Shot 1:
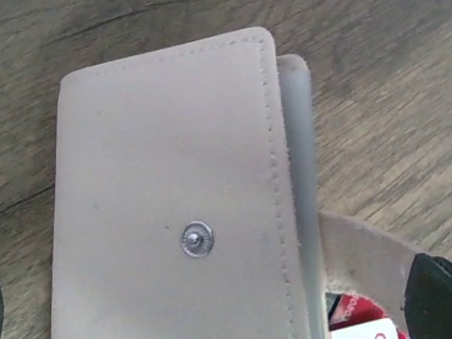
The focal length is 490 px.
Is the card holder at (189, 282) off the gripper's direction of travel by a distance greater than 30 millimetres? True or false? false
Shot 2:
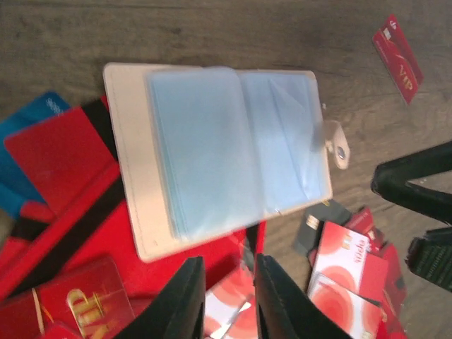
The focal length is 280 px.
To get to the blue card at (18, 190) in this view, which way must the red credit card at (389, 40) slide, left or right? left
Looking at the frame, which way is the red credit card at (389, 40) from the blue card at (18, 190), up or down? up
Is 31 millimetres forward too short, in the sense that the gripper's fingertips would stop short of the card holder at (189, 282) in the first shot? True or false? false
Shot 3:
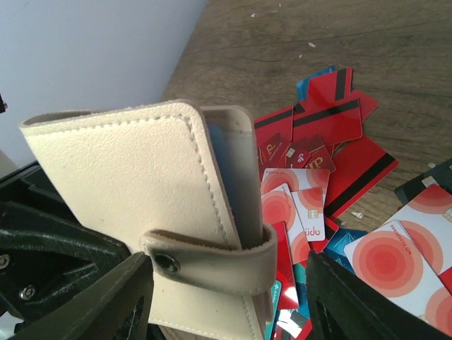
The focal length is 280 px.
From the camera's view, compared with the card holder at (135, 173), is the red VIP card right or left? right
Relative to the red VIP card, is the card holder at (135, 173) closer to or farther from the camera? closer
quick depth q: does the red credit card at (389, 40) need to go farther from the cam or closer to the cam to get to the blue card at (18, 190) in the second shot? closer
